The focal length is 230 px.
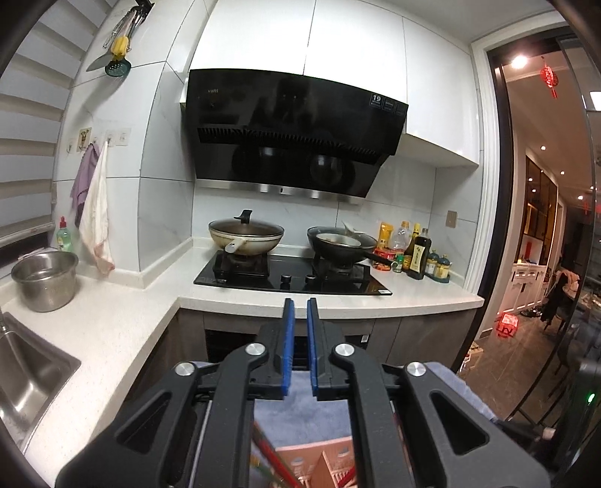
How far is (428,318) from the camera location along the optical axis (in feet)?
2.675

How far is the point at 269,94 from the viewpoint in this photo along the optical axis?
0.727 meters

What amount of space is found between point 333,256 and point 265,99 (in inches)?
27.00

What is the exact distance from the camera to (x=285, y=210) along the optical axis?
121.6 cm

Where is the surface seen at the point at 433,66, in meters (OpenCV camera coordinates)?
(0.672, -0.896, 0.757)

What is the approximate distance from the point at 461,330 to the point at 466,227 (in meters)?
0.544

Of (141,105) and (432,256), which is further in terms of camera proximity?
(432,256)

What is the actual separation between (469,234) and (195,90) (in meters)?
1.445

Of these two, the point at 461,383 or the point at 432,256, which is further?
the point at 432,256

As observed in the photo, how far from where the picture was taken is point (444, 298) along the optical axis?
0.863 m

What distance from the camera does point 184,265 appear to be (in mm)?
884

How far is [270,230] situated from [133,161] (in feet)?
1.922

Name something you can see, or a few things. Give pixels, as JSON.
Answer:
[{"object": "pink perforated plastic utensil basket", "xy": [319, 464]}]

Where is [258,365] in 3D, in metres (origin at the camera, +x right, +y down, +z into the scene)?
(-0.014, 0.041, 0.070)

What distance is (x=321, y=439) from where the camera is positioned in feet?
0.955

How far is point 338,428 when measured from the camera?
317mm

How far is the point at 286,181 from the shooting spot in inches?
43.59

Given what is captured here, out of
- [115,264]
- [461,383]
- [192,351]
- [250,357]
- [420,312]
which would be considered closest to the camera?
[250,357]
